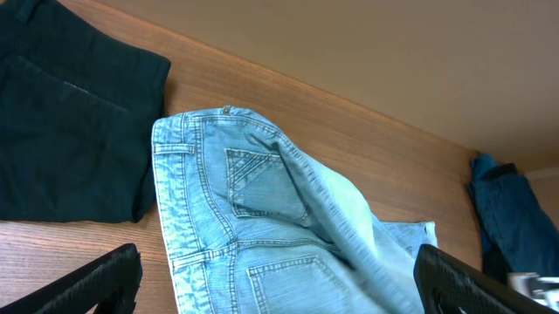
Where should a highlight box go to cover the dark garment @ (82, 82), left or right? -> Left.
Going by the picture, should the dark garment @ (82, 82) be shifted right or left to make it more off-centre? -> Left.
